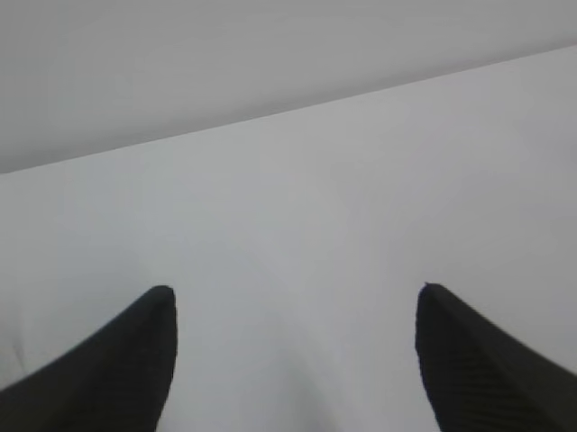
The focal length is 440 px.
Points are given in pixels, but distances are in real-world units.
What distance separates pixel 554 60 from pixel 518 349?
0.522 m

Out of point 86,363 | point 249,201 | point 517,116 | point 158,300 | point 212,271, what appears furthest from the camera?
point 517,116

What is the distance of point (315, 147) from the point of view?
1.178 ft

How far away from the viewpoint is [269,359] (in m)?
0.207

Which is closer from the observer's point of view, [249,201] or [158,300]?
[158,300]

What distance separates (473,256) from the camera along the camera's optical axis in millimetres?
256

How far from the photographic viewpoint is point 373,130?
38.0 cm

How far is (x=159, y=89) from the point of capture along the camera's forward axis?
373mm

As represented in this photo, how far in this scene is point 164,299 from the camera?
108 mm

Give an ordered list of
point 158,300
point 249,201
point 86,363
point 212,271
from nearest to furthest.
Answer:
point 86,363 → point 158,300 → point 212,271 → point 249,201

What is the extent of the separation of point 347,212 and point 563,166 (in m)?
0.170

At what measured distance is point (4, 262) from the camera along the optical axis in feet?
0.859

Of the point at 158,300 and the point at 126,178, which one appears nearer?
the point at 158,300

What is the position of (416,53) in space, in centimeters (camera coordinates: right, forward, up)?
(13.3, 46.3, 15.4)

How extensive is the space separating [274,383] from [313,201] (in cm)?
13.4

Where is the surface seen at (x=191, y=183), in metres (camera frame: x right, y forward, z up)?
(-0.070, 0.321, 0.013)

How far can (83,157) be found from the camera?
35.1cm

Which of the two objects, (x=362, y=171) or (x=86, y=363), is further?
(x=362, y=171)

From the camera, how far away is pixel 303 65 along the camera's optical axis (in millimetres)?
416

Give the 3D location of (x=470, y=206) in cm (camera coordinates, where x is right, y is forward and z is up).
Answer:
(11.9, 29.3, -0.3)

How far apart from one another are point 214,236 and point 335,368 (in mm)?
113

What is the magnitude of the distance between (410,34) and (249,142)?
21.0 cm

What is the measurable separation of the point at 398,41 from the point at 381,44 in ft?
0.062
